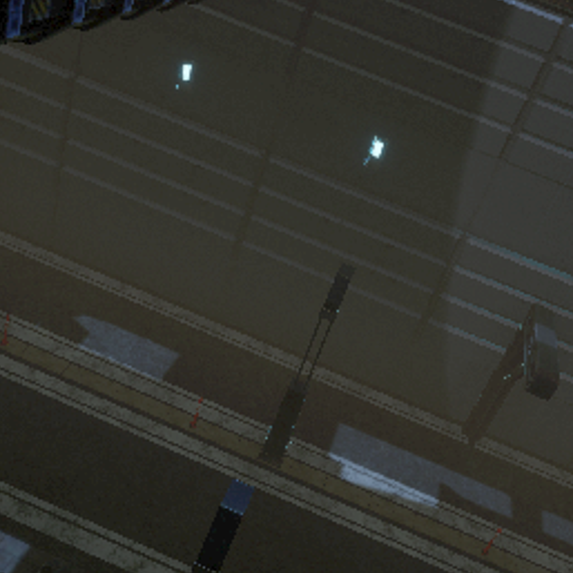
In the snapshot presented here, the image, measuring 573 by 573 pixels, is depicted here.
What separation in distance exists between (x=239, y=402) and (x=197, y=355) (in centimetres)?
215

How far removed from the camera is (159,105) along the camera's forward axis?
2070 cm

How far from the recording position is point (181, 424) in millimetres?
18873

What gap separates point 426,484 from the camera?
19.6 m

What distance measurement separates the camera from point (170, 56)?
19737 mm

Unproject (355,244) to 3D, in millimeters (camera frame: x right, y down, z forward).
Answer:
(2044, -1228, 20422)

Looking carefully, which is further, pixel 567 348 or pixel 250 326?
pixel 250 326

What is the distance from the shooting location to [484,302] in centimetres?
2009

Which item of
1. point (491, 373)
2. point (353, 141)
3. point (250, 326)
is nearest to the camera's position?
point (353, 141)

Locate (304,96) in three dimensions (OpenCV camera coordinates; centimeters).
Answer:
(53, -512, 1916)

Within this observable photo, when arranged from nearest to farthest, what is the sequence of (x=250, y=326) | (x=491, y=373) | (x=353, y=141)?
(x=353, y=141)
(x=491, y=373)
(x=250, y=326)

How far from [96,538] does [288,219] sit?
388 inches

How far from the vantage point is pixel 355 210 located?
65.5ft

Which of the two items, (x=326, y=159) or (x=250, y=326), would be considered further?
(x=250, y=326)

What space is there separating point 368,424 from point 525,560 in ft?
18.2

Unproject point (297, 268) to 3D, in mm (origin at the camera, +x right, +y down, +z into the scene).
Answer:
(394, -544, 21315)

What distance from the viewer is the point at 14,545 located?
48.6 feet

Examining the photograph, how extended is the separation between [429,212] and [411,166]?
1.42m

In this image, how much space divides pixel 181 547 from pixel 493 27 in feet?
46.0

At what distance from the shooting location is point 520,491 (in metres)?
20.5

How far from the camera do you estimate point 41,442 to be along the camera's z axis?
17.2m

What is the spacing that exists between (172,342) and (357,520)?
7.65m
